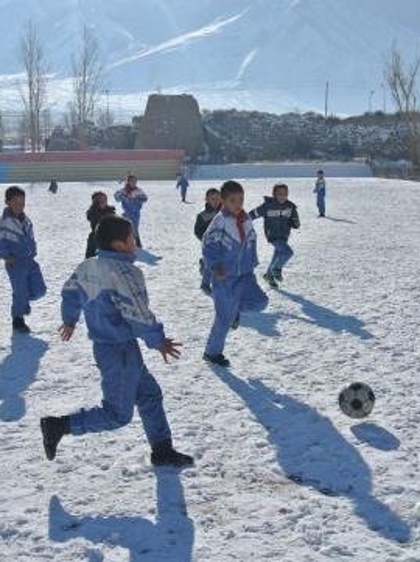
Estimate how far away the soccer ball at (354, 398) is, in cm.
614.1
